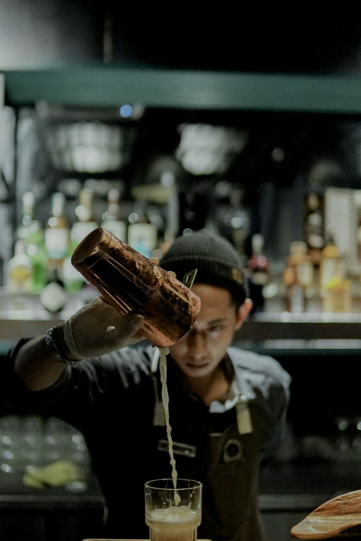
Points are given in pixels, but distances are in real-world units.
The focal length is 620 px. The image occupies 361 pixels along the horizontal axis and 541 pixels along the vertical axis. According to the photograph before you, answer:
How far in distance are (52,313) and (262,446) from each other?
106 centimetres

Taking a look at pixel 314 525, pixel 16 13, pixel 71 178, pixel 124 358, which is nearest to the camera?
pixel 314 525

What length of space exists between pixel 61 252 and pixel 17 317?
0.49 m

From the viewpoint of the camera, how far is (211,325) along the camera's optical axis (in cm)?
167

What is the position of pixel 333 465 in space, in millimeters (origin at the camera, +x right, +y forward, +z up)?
(710, 2883, -902)

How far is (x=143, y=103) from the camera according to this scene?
3097 millimetres

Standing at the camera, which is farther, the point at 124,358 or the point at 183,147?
the point at 183,147

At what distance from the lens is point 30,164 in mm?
3140

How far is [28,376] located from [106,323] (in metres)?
0.23

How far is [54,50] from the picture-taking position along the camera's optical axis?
2568 mm

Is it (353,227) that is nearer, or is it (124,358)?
(124,358)

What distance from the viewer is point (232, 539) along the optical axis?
1.70m

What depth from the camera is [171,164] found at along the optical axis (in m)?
3.21

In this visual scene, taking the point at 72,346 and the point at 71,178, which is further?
the point at 71,178

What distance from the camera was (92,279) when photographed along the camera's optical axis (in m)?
1.13

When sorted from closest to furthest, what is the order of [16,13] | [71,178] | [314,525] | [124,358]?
[314,525]
[124,358]
[16,13]
[71,178]

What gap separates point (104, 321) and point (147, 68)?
152 cm

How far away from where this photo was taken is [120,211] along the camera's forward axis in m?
3.15

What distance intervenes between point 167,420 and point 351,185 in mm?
2437

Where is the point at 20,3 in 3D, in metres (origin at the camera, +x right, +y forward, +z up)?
(-0.66, 2.57, 1.10)

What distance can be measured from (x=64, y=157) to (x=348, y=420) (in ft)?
6.34

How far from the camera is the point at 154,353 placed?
1.83 m

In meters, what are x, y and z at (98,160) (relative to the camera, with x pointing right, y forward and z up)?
(-0.42, 3.19, 0.56)
